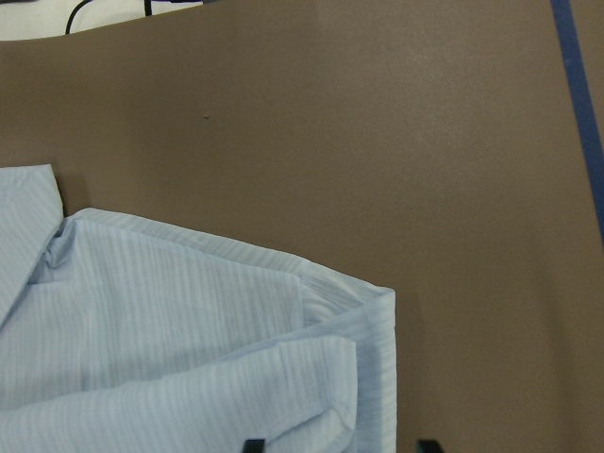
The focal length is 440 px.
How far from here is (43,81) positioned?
29.9cm

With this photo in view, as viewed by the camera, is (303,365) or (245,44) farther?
(245,44)

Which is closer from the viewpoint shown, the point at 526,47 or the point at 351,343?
the point at 351,343

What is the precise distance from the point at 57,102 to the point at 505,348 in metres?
0.316

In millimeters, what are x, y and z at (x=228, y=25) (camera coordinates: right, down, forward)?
(-48, -130, 284)

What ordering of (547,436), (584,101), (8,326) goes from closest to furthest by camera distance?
(547,436), (584,101), (8,326)

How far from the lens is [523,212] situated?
23.7 cm

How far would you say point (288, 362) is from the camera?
0.238m

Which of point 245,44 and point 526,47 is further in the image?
point 245,44

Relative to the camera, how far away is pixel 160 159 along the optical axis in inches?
10.85

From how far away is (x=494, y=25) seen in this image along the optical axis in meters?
0.257

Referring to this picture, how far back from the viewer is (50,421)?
25.4cm

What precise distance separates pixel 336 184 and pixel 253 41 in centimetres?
10.9

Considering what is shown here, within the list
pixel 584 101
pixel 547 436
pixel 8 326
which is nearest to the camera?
pixel 547 436

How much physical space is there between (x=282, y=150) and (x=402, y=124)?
7.2 centimetres

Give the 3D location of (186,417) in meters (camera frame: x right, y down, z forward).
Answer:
(-0.065, 0.107, 0.243)

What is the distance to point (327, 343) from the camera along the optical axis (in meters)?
0.235

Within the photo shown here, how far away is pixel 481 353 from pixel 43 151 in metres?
0.296

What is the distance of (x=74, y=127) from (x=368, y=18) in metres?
0.203

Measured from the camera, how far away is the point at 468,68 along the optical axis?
0.836 feet

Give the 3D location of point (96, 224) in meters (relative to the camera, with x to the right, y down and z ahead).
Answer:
(-0.127, -0.001, 0.269)

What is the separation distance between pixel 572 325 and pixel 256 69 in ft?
0.759

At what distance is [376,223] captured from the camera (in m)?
0.248
